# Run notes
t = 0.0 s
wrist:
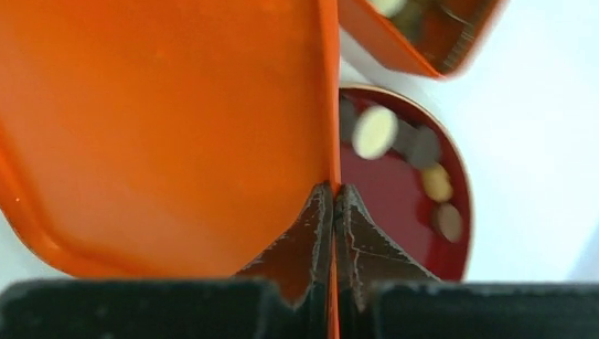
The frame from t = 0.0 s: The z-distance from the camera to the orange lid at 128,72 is fifteen centimetres.
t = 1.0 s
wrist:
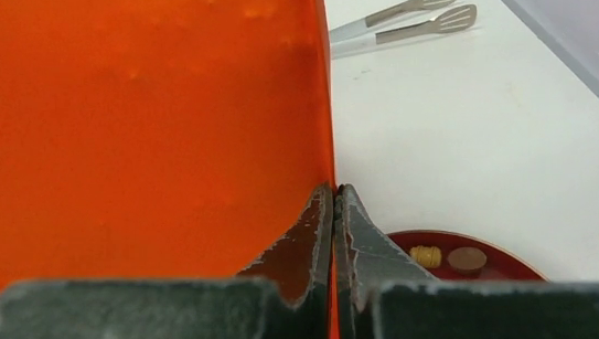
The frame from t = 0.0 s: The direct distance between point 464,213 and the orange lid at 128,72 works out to thirty-four centimetres.
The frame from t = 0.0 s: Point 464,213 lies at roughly forty-one centimetres from the camera.
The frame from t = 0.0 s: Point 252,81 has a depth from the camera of thirteen centimetres.
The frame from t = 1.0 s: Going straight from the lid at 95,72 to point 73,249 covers seven centimetres.
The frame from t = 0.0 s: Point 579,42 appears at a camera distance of forty-five centimetres.
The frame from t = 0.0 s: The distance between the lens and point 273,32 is twelve centimetres.
